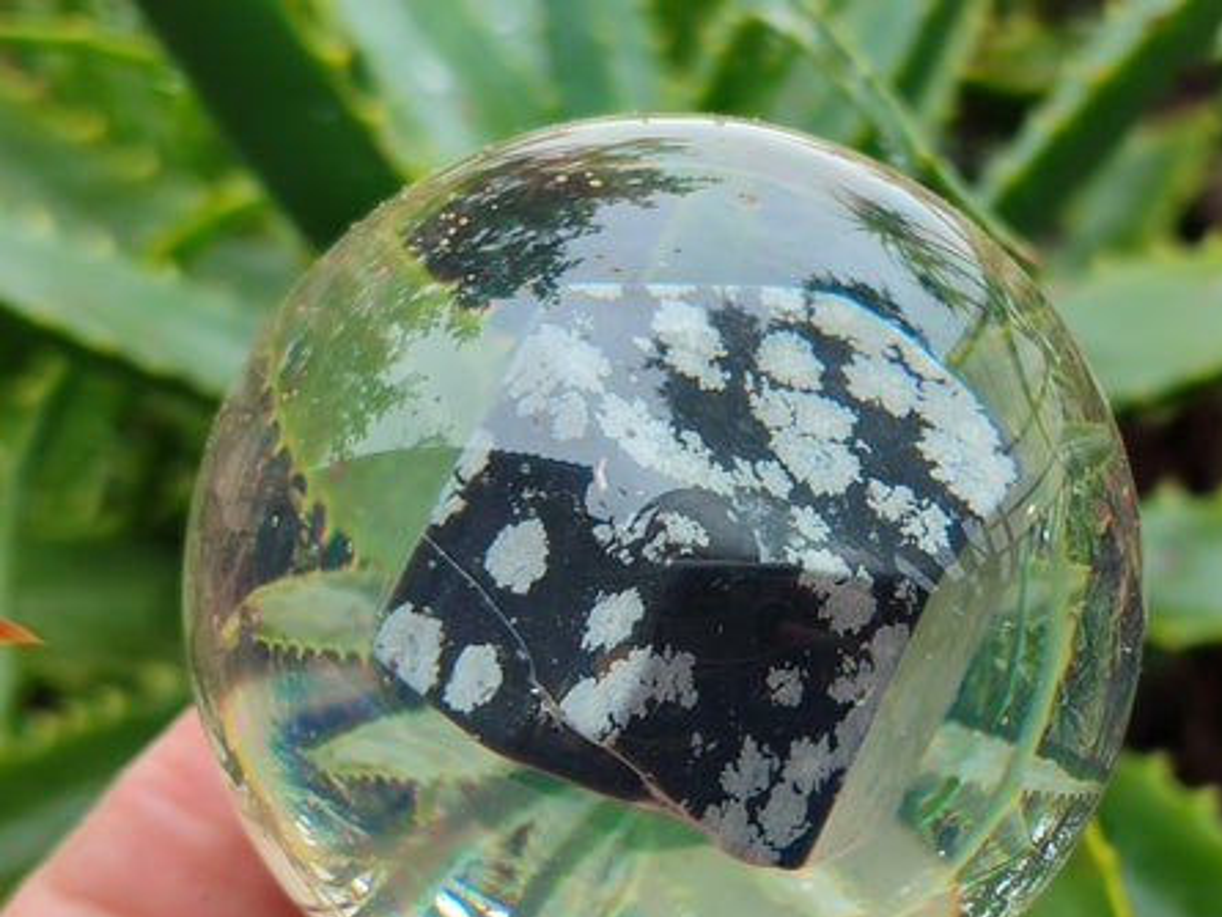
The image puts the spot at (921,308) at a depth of 6.6 inches.
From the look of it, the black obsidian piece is 6.2 inches from the camera.
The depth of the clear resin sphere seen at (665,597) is 6.2 inches.
